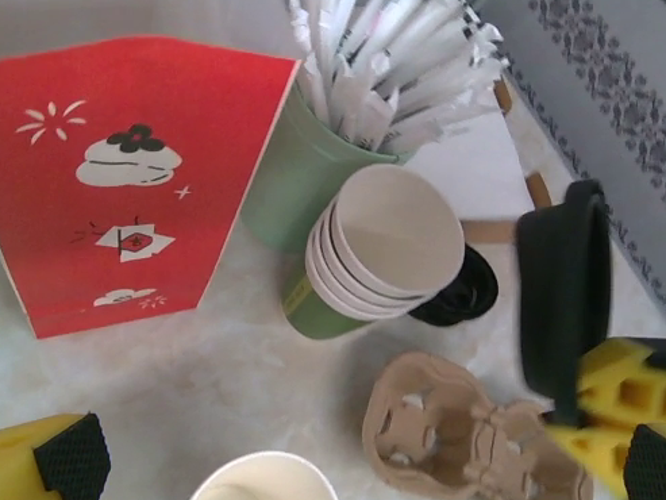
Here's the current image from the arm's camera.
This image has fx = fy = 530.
**Question:** Which way must the camera pan, right or left, for the cardboard carrier to leave the frame without ever passing the middle?
**Answer:** Left.

**Question:** From the camera's perspective, if the gripper moves sideways to knock the cardboard carrier aside, is the gripper side farthest from the cardboard carrier its right or left?
**Answer:** Left.

